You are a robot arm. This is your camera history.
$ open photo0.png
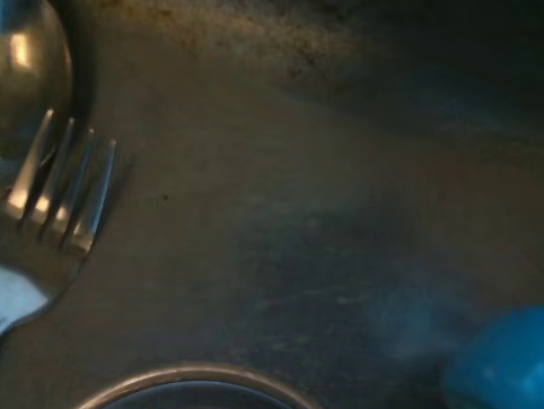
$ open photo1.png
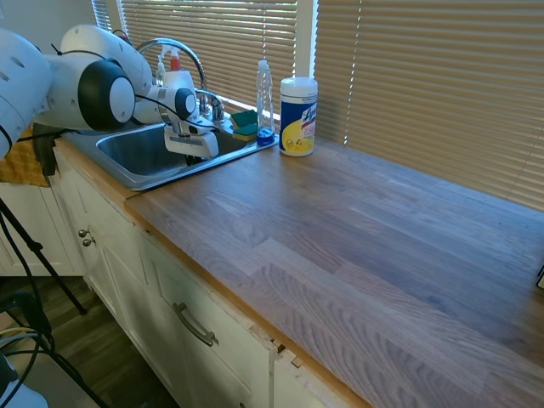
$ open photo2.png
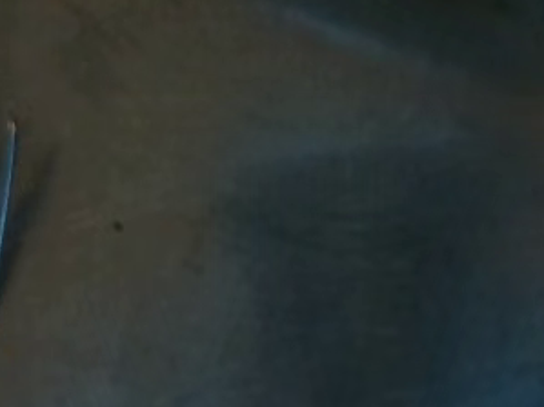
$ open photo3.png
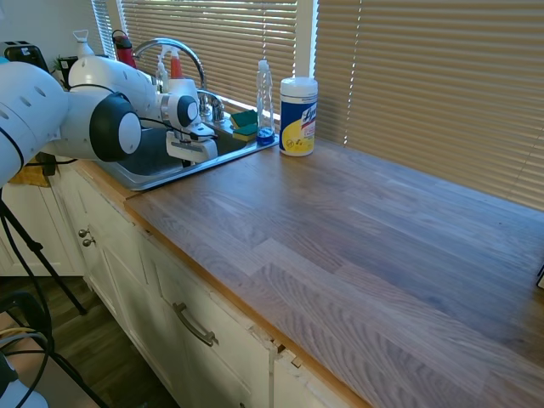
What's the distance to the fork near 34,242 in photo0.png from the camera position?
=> 0.188 m
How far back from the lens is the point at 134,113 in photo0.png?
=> 0.199 m
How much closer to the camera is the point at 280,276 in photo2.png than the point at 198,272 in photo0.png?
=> 0.025 m
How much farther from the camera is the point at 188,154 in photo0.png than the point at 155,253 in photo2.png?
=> 0.031 m
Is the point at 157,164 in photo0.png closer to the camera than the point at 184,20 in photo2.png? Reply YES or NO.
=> NO
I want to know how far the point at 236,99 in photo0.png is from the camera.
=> 0.201 m
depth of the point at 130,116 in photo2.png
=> 0.168 m
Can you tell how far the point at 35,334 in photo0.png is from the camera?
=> 0.187 m
